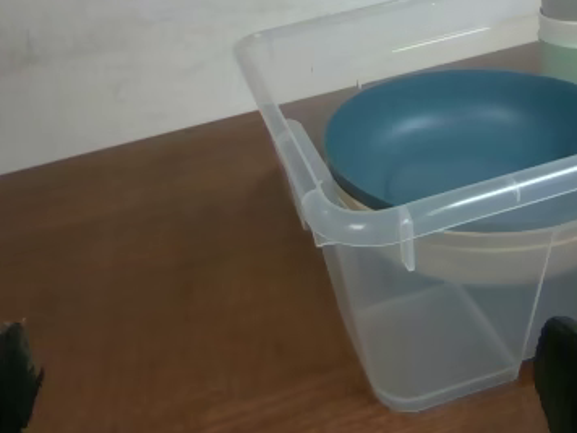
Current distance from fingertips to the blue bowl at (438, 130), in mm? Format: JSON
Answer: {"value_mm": 350}
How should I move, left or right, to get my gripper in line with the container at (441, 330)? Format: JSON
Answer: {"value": "right"}
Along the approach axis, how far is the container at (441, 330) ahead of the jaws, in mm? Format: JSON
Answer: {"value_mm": 107}
